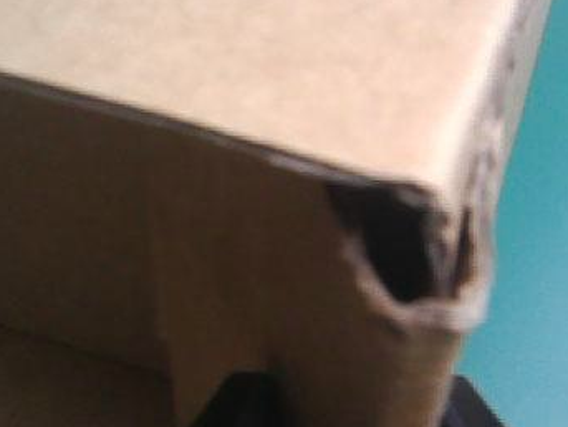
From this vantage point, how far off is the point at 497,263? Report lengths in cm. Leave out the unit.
31.8
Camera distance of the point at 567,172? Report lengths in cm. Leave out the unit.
35.5
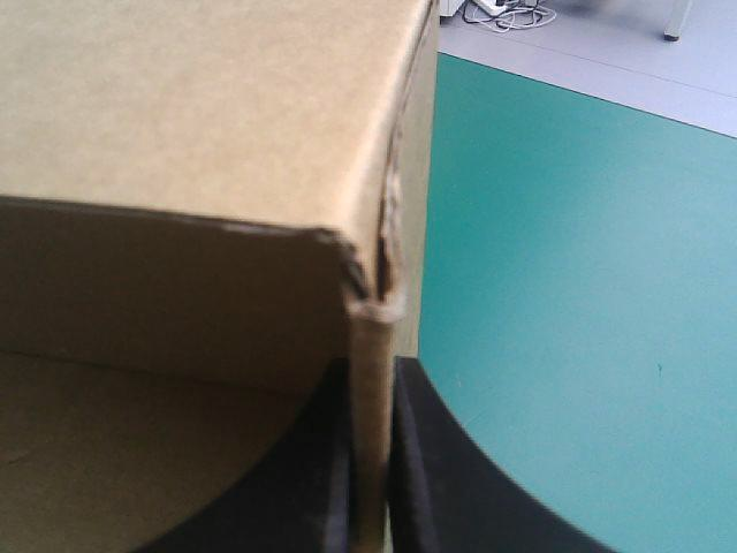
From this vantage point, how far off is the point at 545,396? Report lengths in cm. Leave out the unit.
26.2
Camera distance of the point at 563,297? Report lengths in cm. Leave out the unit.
30.2
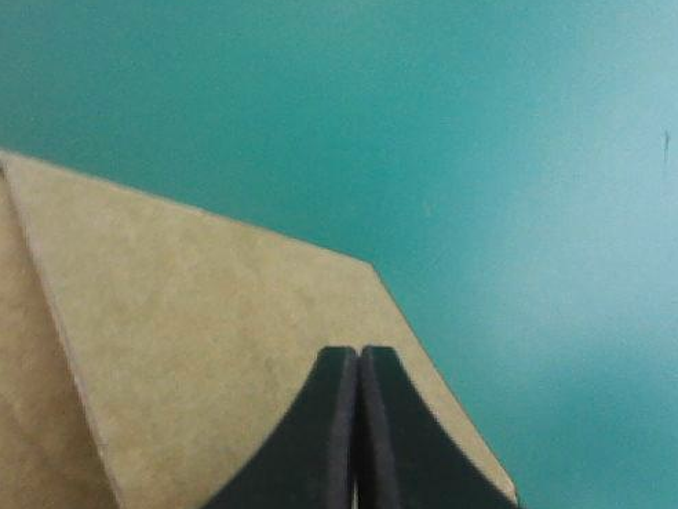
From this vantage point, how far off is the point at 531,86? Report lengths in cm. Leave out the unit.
28.1
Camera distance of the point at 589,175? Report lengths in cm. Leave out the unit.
26.5
